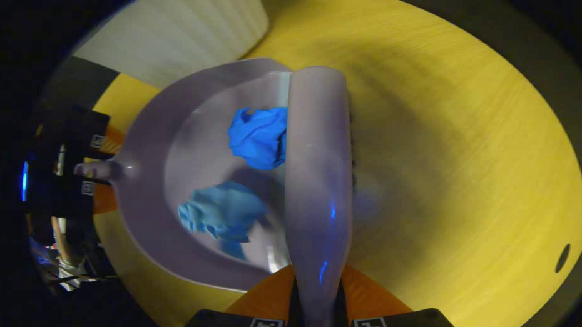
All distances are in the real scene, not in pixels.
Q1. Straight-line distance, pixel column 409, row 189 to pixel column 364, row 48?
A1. 0.201 m

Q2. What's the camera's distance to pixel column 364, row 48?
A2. 0.204 m

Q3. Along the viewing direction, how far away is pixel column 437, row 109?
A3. 0.167 m

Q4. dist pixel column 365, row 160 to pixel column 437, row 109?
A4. 0.111 m

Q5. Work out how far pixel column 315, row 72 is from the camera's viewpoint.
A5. 0.126 m

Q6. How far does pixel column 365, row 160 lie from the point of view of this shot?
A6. 0.173 m

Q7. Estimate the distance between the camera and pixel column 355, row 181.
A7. 0.171 m

